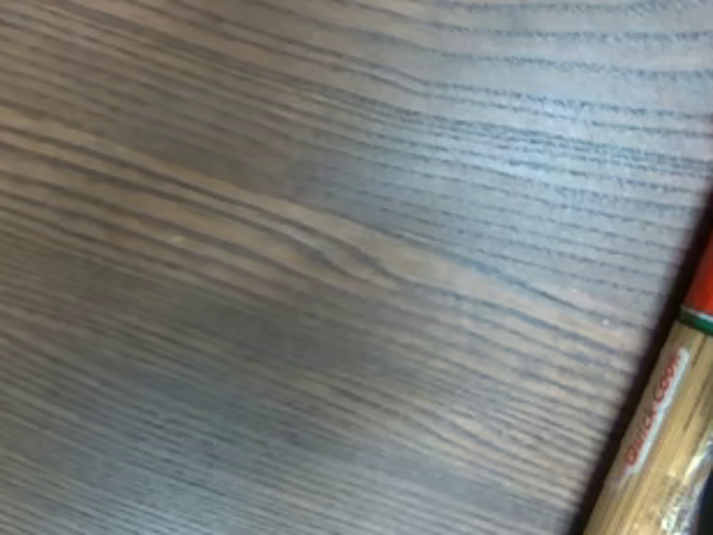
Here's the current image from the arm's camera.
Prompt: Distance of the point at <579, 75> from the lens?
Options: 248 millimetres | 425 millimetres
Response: 248 millimetres

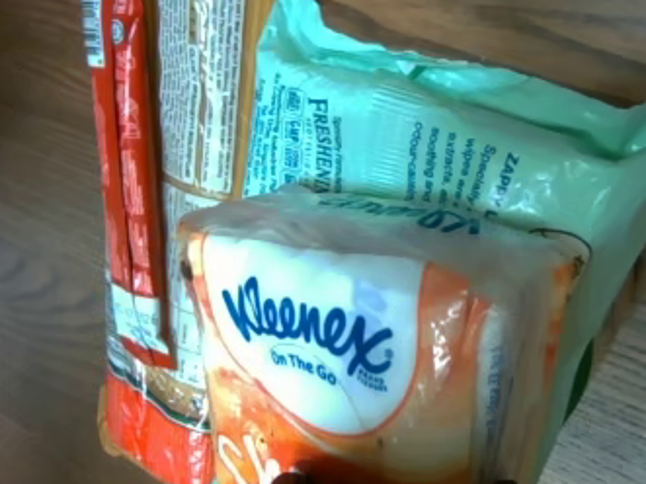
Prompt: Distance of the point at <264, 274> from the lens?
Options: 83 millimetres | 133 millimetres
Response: 83 millimetres

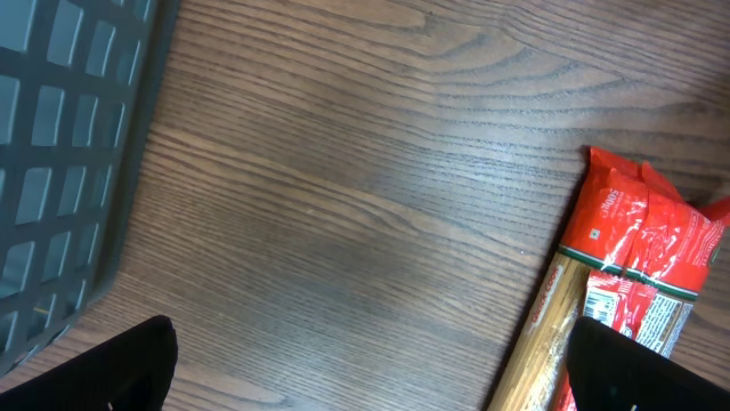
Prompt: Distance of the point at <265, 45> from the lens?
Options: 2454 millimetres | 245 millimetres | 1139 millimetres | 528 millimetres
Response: 245 millimetres

